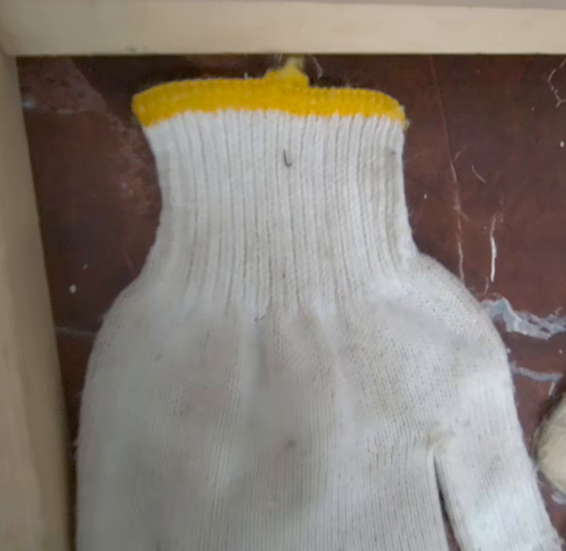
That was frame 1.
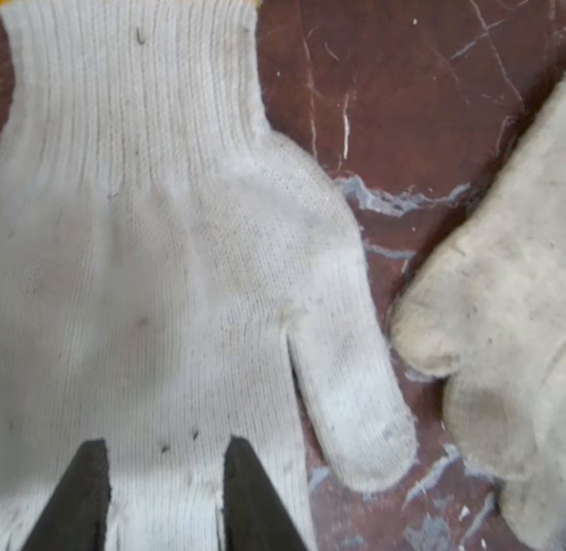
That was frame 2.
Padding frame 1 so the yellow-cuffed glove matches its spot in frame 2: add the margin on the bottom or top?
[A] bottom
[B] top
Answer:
[A] bottom
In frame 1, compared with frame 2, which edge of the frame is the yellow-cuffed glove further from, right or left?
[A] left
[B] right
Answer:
[A] left
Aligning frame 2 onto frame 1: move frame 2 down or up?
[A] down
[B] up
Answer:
[A] down
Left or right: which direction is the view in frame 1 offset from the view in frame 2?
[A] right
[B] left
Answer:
[B] left
